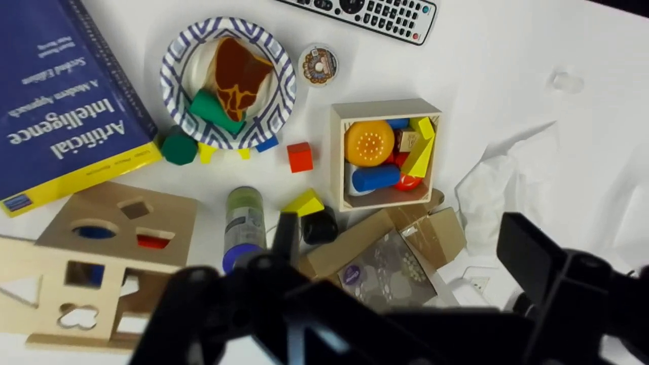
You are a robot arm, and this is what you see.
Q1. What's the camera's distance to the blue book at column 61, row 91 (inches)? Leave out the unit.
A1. 15.2

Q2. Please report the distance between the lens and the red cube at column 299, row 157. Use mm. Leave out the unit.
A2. 496

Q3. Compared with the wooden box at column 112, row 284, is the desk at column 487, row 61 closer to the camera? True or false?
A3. False.

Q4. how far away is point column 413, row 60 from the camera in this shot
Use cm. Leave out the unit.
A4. 49.4

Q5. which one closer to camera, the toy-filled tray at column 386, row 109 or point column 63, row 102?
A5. point column 63, row 102

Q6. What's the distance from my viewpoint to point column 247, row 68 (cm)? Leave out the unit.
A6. 43.1

